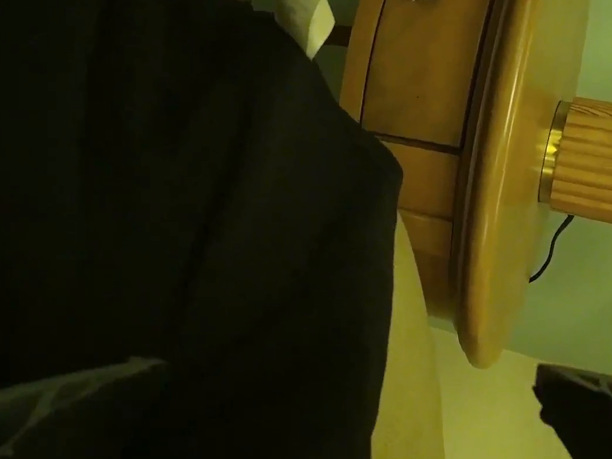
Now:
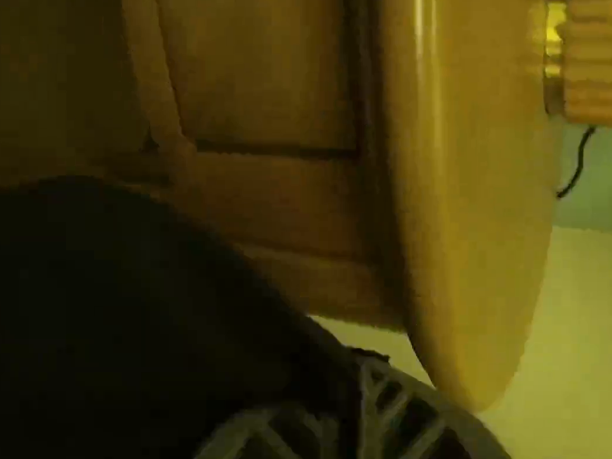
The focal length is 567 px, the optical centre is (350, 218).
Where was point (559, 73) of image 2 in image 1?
[551, 172]
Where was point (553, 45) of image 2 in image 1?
[550, 155]
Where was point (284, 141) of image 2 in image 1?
[420, 139]
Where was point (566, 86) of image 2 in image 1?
[555, 180]
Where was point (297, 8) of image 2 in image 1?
[449, 75]
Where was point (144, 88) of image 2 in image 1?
[344, 99]
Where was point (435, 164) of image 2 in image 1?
[505, 152]
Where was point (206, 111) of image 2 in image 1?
[379, 117]
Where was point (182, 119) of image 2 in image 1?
[361, 120]
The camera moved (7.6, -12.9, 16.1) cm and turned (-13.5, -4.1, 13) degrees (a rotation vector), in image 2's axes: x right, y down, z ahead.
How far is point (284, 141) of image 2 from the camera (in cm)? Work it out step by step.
In image 1: (420, 139)
Lens distortion: small
With the camera's turn undone = (420, 139) rotated by (13.5, 4.1, -13) degrees = (430, -25)
Parallax in y = -25 − 141 = -166 px
Pixels from centre = -25 − 218 = -243 px
Depth = (focal length × move down − pixels from centre × move ahead) ÷ parallax = (567 × (-12.9) − (-243) × 16.1) ÷ (-166) = (-7314.3 − (-3912.3)) ÷ (-166) = -3402 ÷ (-166) = 20.5 cm
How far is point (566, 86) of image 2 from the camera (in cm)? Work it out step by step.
In image 1: (555, 180)
Lens distortion: small
With the camera's turn undone = (555, 180) rotated by (13.5, 4.1, -13) degrees = (584, -16)
Parallax in y = -16 − 86 = -102 px
Pixels from centre = -16 − 218 = -234 px
Depth = (focal length × move down − pixels from centre × move ahead) ÷ parallax = (567 × (-12.9) − (-234) × 16.1) ÷ (-102) = (-7314.3 − (-3767.4)) ÷ (-102) = -3546.9 ÷ (-102) = 34.8 cm
